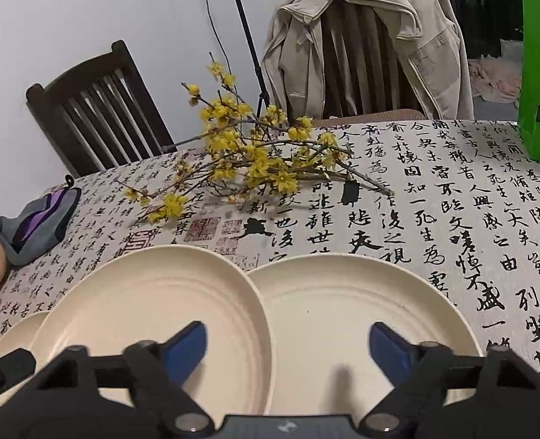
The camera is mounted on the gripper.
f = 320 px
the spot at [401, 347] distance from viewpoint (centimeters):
10.1
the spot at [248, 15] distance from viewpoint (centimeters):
131.1
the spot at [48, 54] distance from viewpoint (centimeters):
62.8
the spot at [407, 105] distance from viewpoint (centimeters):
94.5
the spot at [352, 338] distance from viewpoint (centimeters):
20.4
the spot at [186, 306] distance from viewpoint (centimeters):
20.3
